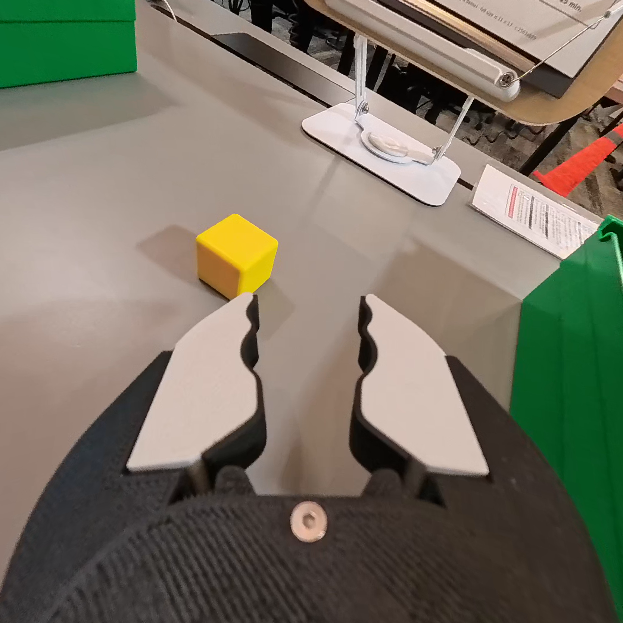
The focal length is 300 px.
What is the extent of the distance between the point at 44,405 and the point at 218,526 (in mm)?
166

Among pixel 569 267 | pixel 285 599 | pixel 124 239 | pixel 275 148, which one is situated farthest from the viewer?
pixel 275 148

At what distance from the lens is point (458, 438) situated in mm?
69

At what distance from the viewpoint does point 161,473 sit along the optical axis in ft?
0.200

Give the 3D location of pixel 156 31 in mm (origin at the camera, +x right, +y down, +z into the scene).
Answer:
(-240, -434, 467)

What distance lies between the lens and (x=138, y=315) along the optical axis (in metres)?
0.200

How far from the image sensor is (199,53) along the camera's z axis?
0.466m

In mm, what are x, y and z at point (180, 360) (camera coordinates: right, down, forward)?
(-39, 14, 89)

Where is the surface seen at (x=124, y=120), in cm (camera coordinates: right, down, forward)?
(-19.6, -20.1, 31.7)

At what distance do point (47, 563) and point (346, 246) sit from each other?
0.286 meters

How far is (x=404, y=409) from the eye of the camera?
0.247 ft

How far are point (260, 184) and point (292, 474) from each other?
275 millimetres

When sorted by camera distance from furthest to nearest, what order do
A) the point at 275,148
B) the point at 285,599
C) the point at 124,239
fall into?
the point at 275,148 > the point at 124,239 > the point at 285,599

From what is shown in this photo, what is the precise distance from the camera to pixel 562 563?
49mm

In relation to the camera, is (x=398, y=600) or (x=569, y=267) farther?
(x=569, y=267)

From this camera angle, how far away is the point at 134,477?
6.0 centimetres

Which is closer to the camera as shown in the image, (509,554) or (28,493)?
(509,554)

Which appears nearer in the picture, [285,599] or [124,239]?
[285,599]

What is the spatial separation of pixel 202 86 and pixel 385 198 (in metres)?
0.292

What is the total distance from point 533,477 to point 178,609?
0.221ft

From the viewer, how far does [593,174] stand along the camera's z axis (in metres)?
3.171

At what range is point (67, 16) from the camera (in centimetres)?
29.2

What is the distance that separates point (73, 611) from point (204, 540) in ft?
0.057
